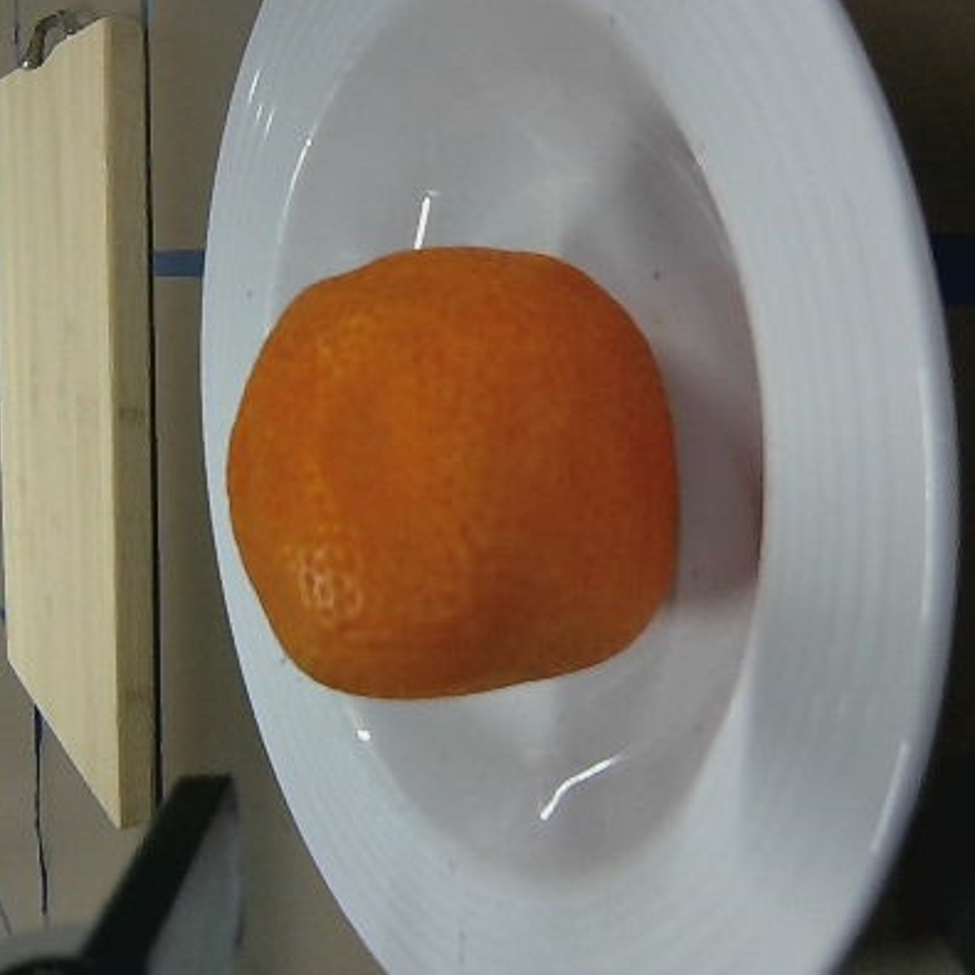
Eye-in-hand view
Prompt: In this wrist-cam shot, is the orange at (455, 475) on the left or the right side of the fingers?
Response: Left!

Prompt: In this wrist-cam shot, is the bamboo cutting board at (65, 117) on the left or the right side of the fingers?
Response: Left!

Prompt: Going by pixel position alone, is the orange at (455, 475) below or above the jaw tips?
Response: In the photo, the orange at (455, 475) is above the jaw tips.

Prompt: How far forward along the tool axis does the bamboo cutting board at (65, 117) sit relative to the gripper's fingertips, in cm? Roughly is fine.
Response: The bamboo cutting board at (65, 117) is 35 cm ahead.

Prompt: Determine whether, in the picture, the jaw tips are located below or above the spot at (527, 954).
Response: The jaw tips appear above the spot at (527, 954) in the picture.

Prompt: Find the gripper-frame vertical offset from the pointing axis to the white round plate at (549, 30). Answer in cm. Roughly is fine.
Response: The up/down move of the end effector in its own frame that lines it up with the white round plate at (549, 30) is 11 cm up.

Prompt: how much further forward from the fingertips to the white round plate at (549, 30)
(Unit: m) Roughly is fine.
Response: Still 0.04 m.

